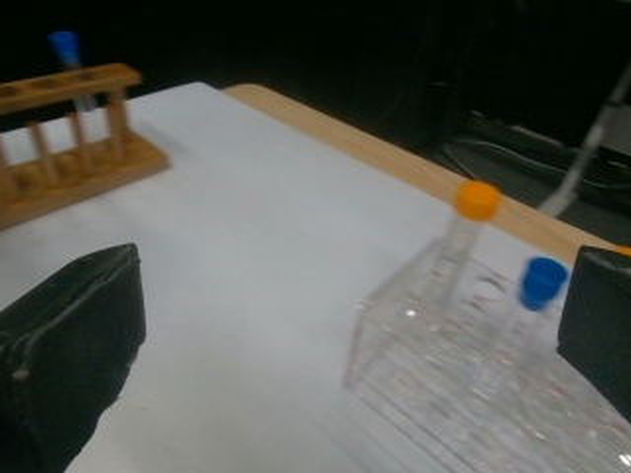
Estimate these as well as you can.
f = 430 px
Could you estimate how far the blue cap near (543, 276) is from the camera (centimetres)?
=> around 17.0 centimetres
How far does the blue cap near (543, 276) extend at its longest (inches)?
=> around 0.9 inches
